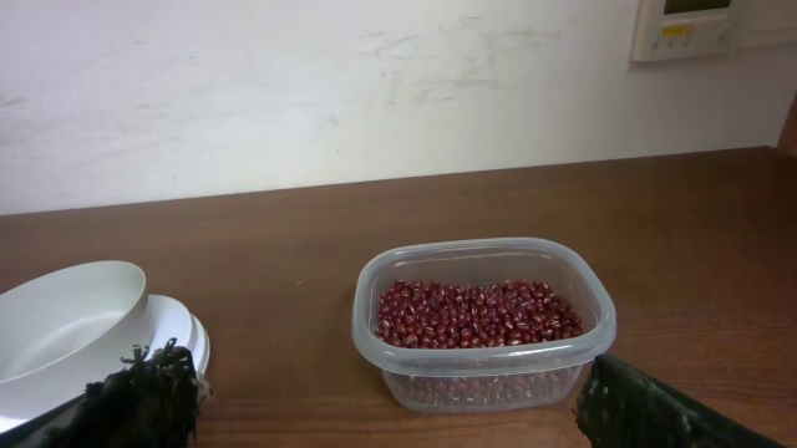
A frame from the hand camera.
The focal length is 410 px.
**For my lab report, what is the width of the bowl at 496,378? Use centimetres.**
15.4cm

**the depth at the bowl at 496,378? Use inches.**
9.3in

